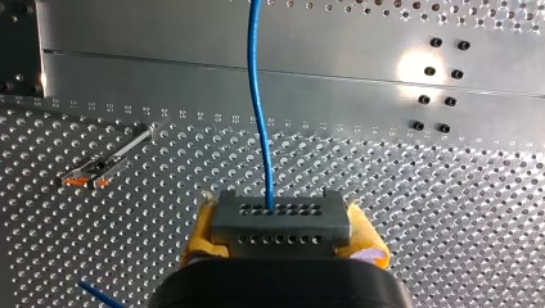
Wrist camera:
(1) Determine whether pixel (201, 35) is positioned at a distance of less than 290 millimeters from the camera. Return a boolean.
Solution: false
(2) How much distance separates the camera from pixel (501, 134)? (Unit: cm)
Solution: 44.2 centimeters
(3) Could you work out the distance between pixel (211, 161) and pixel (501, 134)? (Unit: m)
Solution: 0.334 meters
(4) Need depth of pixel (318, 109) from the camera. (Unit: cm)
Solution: 43.2 centimeters
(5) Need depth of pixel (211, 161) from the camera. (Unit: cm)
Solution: 45.1 centimeters
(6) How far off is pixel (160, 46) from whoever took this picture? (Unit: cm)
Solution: 41.0 centimeters
